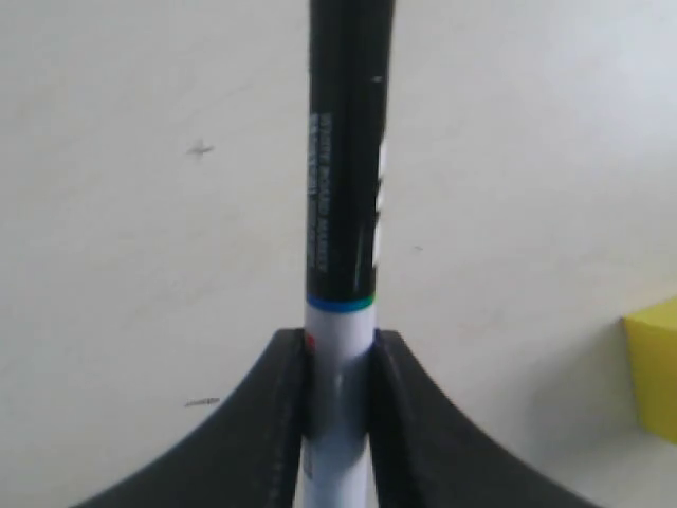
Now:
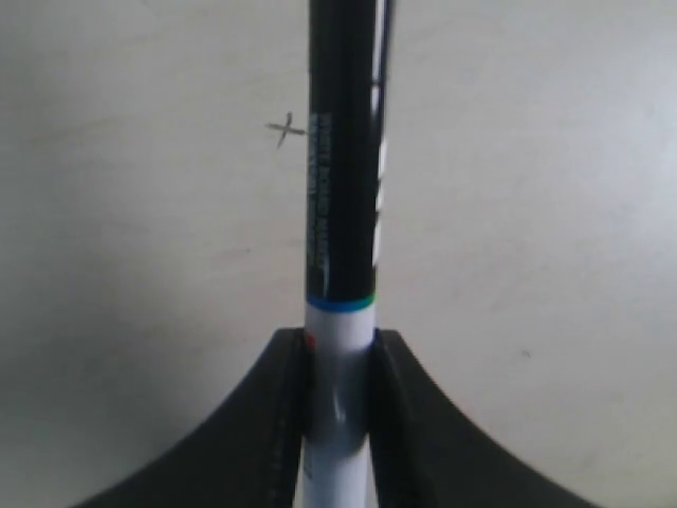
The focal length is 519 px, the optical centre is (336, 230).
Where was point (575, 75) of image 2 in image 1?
hidden
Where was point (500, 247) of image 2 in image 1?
hidden
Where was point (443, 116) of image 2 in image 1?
[299, 111]
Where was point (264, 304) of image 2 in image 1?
[223, 267]
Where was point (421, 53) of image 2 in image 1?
[269, 77]
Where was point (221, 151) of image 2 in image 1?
[162, 180]
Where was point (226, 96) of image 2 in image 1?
[153, 146]
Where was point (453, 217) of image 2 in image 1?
hidden
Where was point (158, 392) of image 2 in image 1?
[173, 341]
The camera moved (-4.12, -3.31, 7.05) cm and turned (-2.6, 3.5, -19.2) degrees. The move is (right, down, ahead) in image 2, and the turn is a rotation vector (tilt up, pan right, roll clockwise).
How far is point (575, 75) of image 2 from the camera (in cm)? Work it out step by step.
Same point in image 1: hidden, so can't triangulate
Depth: about 16.3 cm
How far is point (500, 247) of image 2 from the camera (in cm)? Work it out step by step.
Same point in image 1: hidden, so can't triangulate
Depth: about 16.4 cm
